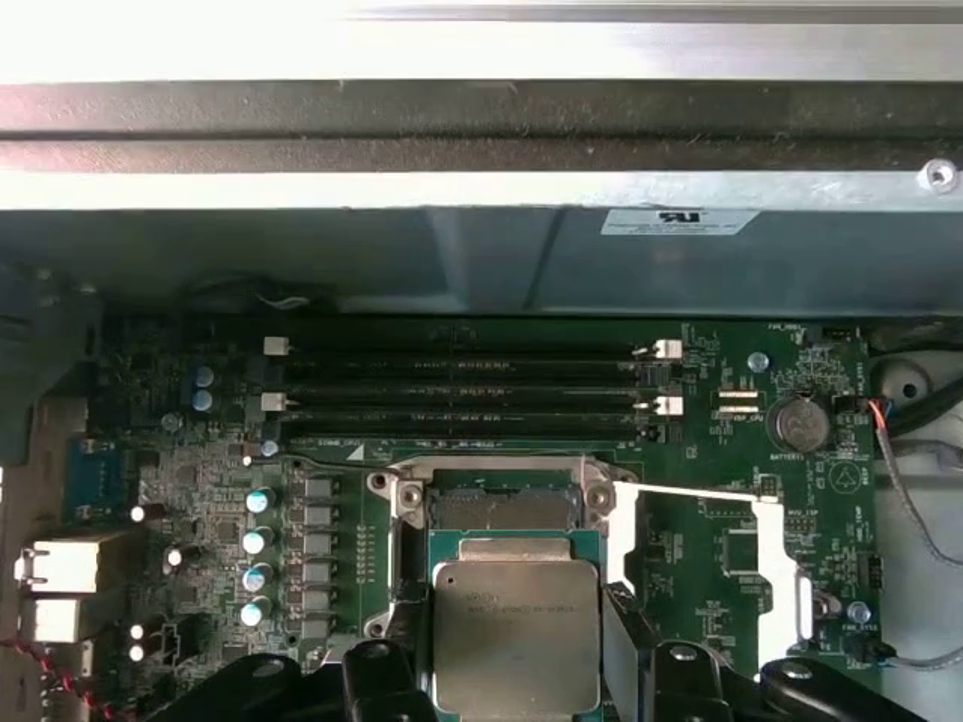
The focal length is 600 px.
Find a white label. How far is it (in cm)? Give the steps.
Location: (623, 221)
Endpoints: (604, 222), (747, 222)
Size in the image = 747 - 604 = 143 px
Actual size ≈ 3.0 cm
Distance from the camera = focal length · actual size / size in the image = 600 · 3.0 / 143 = 12.6 cm
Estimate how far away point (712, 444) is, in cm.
22.8
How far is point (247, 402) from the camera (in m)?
0.23
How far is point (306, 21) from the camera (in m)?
0.26
